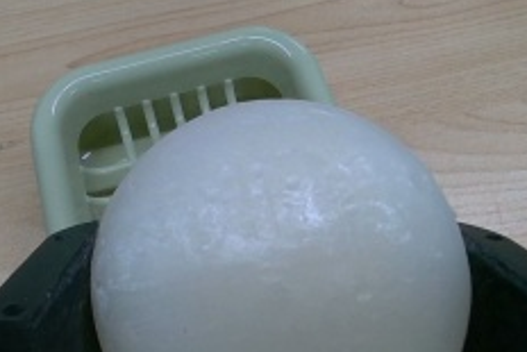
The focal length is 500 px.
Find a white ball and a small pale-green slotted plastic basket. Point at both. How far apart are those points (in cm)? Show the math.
White ball: pixel (280, 282), depth ≈ 6.9 cm
Small pale-green slotted plastic basket: pixel (123, 101), depth ≈ 14.7 cm
Difference across the image ≈ 5.8 cm
Depth difference = 14.7 - 6.9 = 7.8 cm
Straight-line distance = √(difference across the image² + depth difference²) = √(5.8² + 7.8²) = 9.7 cm
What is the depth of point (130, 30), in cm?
18.1
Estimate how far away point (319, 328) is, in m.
0.069
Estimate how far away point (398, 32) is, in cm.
18.1
